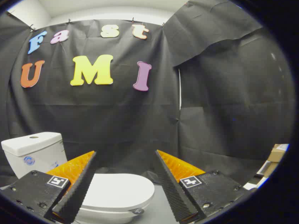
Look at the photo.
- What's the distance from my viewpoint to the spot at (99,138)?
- About 38.0 inches.
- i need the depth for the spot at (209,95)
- It's 28.0 inches away.
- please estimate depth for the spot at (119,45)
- Somewhere near 36.8 inches.
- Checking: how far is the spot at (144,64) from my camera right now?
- 39.9 inches or so.
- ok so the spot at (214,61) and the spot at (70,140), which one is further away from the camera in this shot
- Probably the spot at (70,140).
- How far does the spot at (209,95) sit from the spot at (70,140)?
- ~48.9 inches
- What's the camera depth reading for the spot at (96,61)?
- It's roughly 34.6 inches from the lens.
